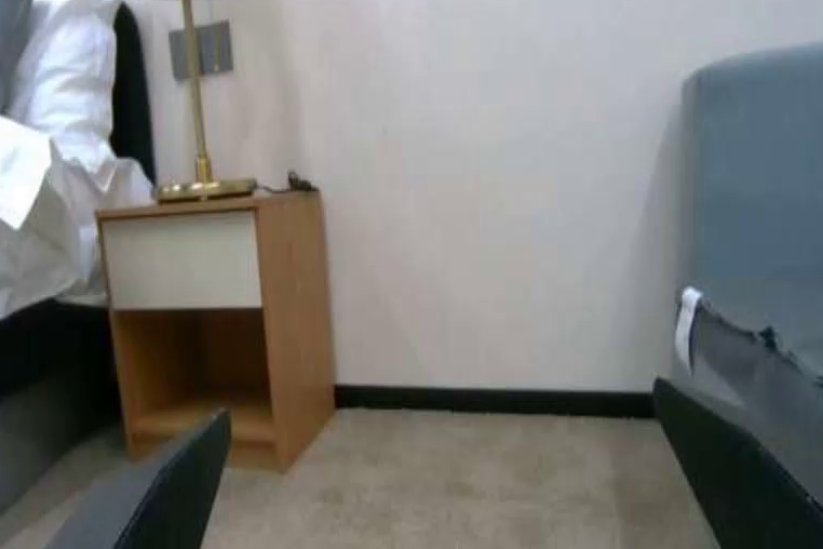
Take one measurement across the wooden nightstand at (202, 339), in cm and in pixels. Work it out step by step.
Physical size ~ 48.5 cm
Edges: (114, 347), (329, 328)
Apparent size = sqrt((329 - 114)**2 + (347 - 328)**2) = 216 px
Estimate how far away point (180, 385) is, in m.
1.37
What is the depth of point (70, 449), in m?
1.27
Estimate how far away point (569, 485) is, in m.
1.02
